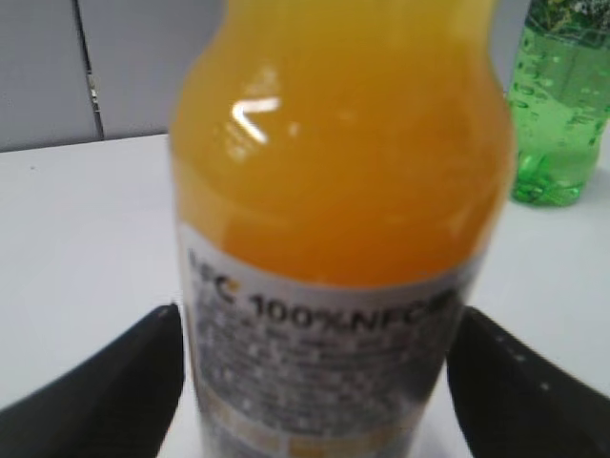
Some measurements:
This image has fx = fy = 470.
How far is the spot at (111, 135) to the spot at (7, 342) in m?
0.174
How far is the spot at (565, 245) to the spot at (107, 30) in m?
0.292
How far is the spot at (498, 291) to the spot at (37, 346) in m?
0.204
